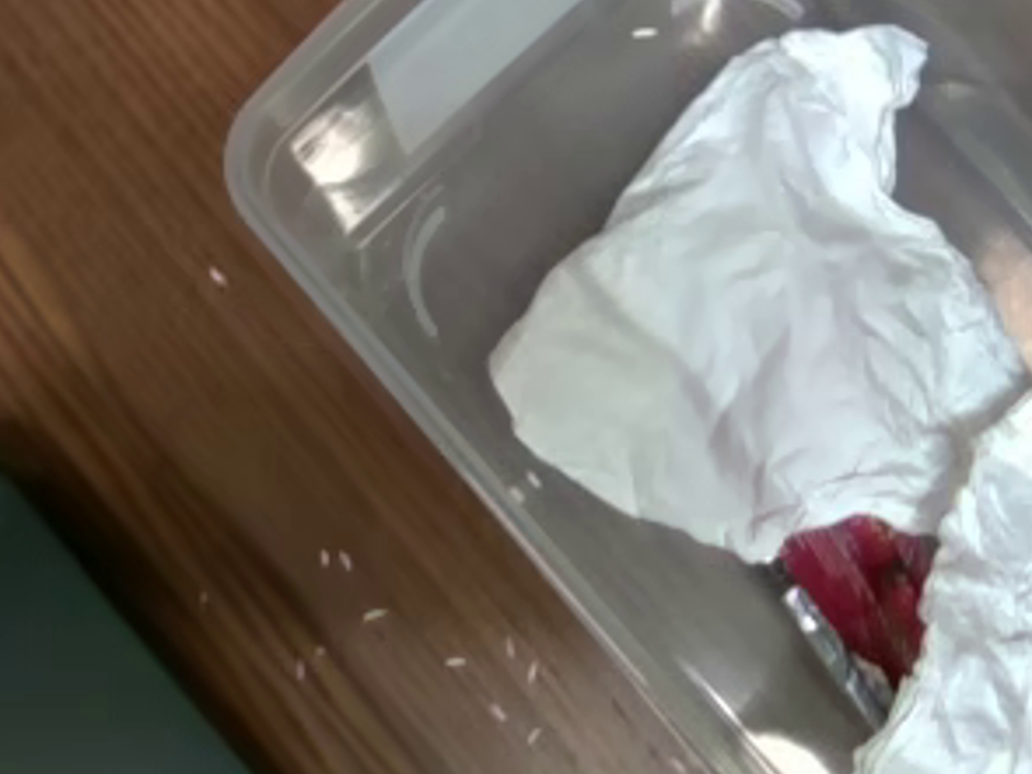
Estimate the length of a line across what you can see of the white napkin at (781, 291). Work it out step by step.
True span ≈ 11.4 cm
Edges: (641, 175), (964, 443)
Span in the image = sqrt((964 - 641)^2 + (443 - 175)^2) = 420 px
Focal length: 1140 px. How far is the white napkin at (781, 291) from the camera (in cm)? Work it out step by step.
Distance from the camera = focal length * true span / span in the image = 1140 * 11.4 / 420 = 30.9 cm
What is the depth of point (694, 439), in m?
0.315
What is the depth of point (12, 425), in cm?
35.8
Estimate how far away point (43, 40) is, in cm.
35.9
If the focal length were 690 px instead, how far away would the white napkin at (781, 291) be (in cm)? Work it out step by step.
Distance from the camera = focal length * true span / span in the image = 690 * 11.4 / 420 = 18.7 cm
